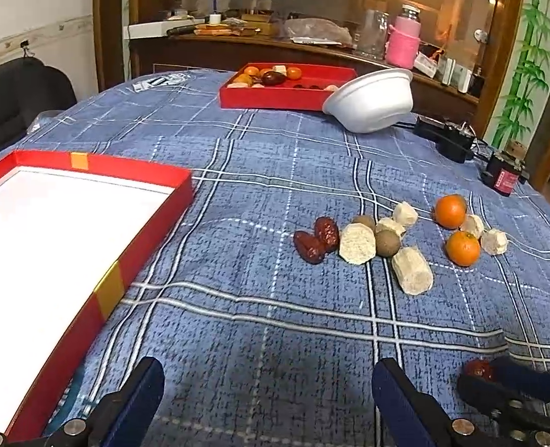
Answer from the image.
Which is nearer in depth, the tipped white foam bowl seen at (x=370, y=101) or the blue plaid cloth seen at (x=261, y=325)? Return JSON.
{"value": "blue plaid cloth"}
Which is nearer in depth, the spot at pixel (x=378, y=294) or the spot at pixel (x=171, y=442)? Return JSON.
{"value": "spot at pixel (x=171, y=442)"}
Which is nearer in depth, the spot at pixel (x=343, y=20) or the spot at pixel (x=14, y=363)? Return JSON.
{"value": "spot at pixel (x=14, y=363)"}
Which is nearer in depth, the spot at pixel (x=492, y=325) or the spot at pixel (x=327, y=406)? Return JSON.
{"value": "spot at pixel (x=327, y=406)"}
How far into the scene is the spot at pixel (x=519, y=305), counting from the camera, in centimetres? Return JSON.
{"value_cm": 21.9}
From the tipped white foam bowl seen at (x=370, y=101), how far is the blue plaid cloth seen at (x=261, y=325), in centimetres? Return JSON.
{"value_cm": 33.5}
